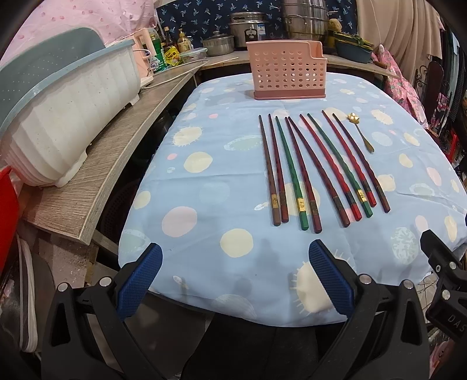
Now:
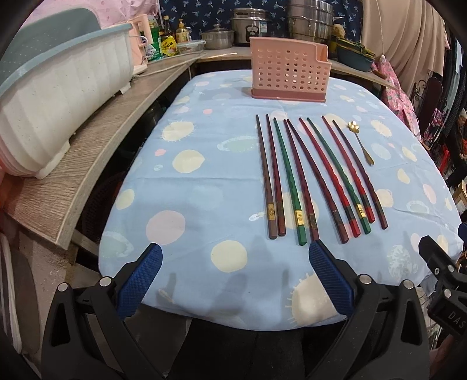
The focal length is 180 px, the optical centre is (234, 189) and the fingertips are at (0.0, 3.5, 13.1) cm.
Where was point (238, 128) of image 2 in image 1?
[243, 128]
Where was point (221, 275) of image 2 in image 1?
[230, 260]
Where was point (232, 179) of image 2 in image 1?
[238, 175]
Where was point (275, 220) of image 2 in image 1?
[279, 209]
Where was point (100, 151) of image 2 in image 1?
[116, 157]
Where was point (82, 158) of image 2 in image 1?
[100, 165]
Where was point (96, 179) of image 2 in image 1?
[114, 182]
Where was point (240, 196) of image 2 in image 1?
[246, 189]
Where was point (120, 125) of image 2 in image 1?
[134, 133]
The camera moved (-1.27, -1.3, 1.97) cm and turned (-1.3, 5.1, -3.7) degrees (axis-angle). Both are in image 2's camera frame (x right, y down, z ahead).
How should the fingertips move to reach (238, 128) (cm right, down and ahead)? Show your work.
Match in image 1: (243, 128)
Lens distortion: small
With the camera's turn undone = (243, 128) rotated by (1.3, -5.1, 3.7) degrees = (231, 124)
Shift in x = 231 - 238 = -7 px, too small to triangulate
Depth ≈ 30.0 cm
Right of the camera ≈ 0.8 cm
Down from the camera ≈ -10.6 cm
From the fingertips = (right, down, depth) - fingertips = (0.8, -10.6, 30.0) - (0.0, 3.5, 13.1) = (0.8, -14.1, 16.9) cm
Between the fingers? no
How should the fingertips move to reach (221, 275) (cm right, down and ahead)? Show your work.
Match in image 1: (230, 260)
Lens distortion: too large to triangulate
Depth ≈ 15.8 cm
Right of the camera ≈ -1.2 cm
Down from the camera ≈ 8.2 cm
From the fingertips = (right, down, depth) - fingertips = (-1.2, 8.2, 15.8) - (0.0, 3.5, 13.1) = (-1.2, 4.7, 2.7) cm
Between the fingers? no
